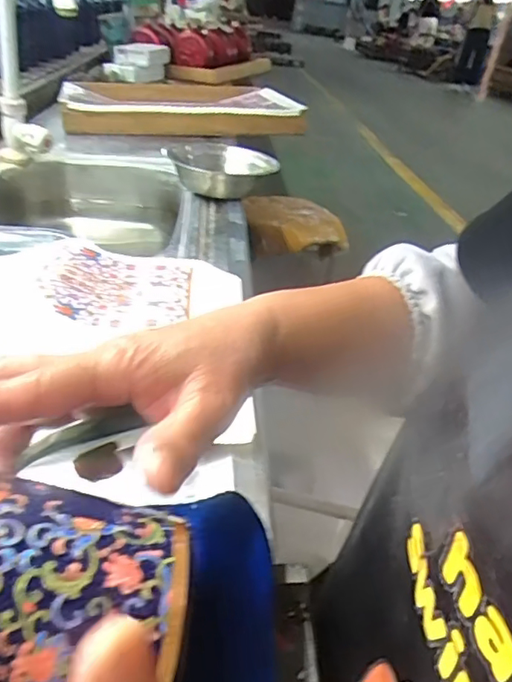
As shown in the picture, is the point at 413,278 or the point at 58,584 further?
the point at 413,278

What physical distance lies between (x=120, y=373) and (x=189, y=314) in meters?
0.300

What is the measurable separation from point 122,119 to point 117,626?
115.3 centimetres

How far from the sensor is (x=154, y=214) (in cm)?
100.6

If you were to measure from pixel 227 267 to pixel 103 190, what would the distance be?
0.507 m

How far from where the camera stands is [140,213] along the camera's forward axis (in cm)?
101.4

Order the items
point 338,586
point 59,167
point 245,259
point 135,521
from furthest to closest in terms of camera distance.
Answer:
1. point 59,167
2. point 245,259
3. point 338,586
4. point 135,521

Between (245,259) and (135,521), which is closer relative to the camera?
(135,521)

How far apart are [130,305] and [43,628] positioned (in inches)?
15.29

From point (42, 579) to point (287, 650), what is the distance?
135 mm

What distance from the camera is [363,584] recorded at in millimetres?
269

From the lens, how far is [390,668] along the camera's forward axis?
235 mm

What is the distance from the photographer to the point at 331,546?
2.894ft

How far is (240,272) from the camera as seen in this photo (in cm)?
60.5

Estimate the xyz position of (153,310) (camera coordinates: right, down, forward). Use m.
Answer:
(-0.093, -0.028, 0.511)

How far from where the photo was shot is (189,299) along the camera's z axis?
534mm

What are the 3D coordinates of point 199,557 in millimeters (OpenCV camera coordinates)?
(-23, 87, 226)

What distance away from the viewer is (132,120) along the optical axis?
1.134 m

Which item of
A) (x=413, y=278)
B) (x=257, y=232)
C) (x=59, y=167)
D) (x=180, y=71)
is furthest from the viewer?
(x=180, y=71)

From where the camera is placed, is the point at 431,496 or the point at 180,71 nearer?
the point at 431,496

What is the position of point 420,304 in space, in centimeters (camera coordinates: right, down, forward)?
(9.6, -2.1, 32.7)

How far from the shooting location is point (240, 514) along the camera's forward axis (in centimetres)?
25.5

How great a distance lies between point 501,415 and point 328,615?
0.608 ft
